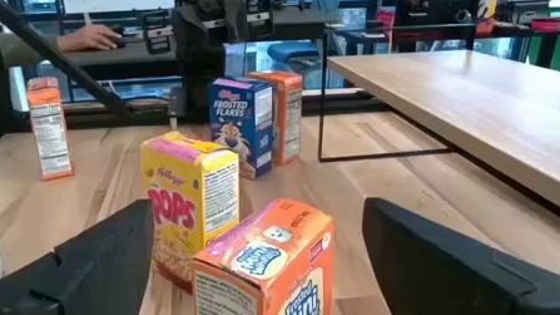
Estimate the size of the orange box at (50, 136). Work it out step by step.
Actual size ≈ 13.4 cm
Endpoints: (41, 78), (58, 177)
Size in pixels = sqrt((58 - 41)^2 + (177 - 78)^2) = 100 px
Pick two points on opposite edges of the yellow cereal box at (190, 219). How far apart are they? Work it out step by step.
Actual size ≈ 12.8 cm
Endpoints: (190, 139), (190, 290)
Size in pixels = 290 - 139 = 151 px
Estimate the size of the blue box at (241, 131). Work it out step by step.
Actual size ≈ 12.9 cm
Endpoints: (241, 78), (241, 175)
Size in pixels = 175 - 78 = 97 px
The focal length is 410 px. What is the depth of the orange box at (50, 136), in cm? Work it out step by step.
Distance from the camera = focal length * actual size / size in pixels = 410 * 13.4 / 100 = 54.9 cm
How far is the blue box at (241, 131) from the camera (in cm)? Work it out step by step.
Distance from the camera = focal length * actual size / size in pixels = 410 * 12.9 / 97 = 54.5 cm
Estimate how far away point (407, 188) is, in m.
0.499
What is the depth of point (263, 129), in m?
0.528
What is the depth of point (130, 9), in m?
3.407
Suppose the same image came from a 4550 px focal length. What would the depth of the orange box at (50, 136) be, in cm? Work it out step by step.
Distance from the camera = focal length * actual size / size in pixels = 4550 * 13.4 / 100 = 609.7 cm
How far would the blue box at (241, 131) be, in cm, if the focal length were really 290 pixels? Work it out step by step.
Distance from the camera = focal length * actual size / size in pixels = 290 * 12.9 / 97 = 38.6 cm
